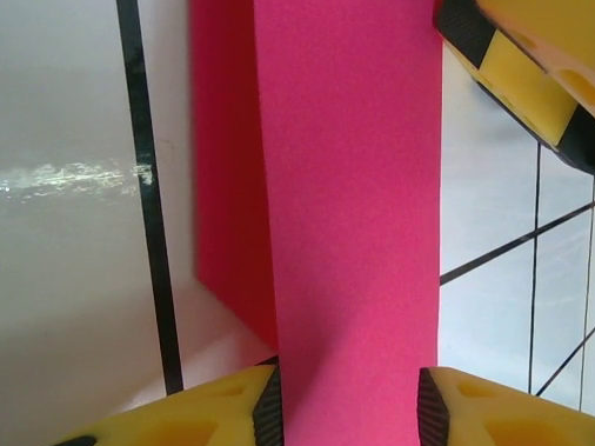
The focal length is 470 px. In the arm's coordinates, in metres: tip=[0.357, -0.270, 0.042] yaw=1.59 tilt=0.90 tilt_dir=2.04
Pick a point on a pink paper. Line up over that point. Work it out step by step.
Pink paper: at (349, 45)
Going straight down, the gripper lands at: (300, 365)
Offset right in the picture ≈ 0.021 m
Offset up in the picture ≈ 0.075 m
Picture right, in the arm's axes = (cos(yaw), sin(yaw)) = (cos(1.59), sin(1.59)) = (-0.019, 1.000)
Picture up, in the arm's axes = (-sin(yaw), cos(yaw)) = (-1.000, -0.019)
Move = offset right × picture right + offset up × picture up = 0.021 × (-0.019, 1.000) + 0.075 × (-1.000, -0.019) = (-0.075, 0.020) m
New position = tip + move = (0.357, -0.270) + (-0.075, 0.020) = (0.282, -0.250) m
Distance to move = √((-0.075)² + 0.020²) = 0.078 m
Lined up already (within 0.02 m)? 0.078 ≥ 0.02, so no
